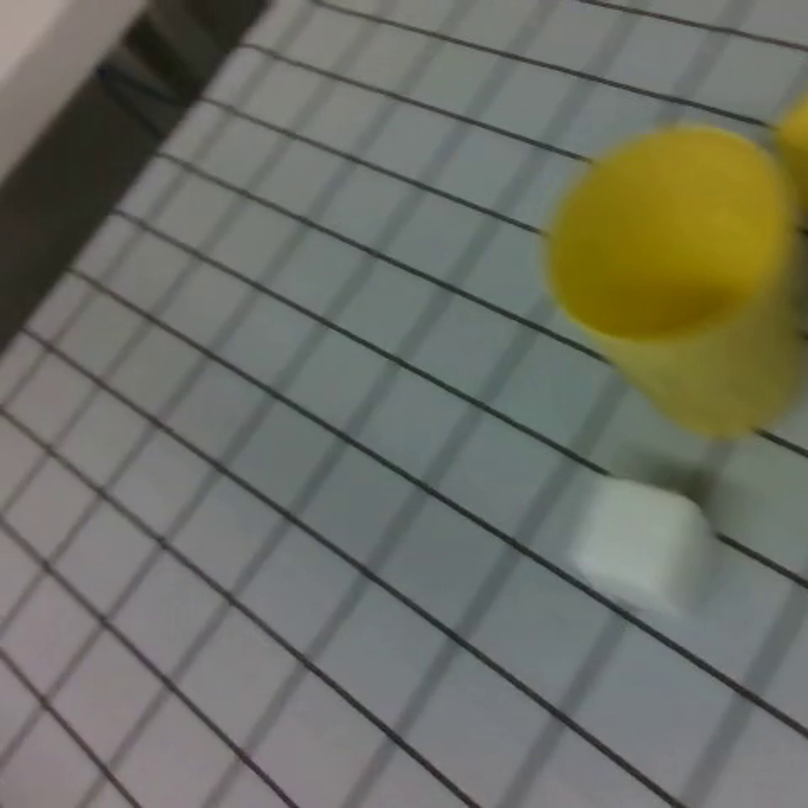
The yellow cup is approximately 7 centimeters in width.
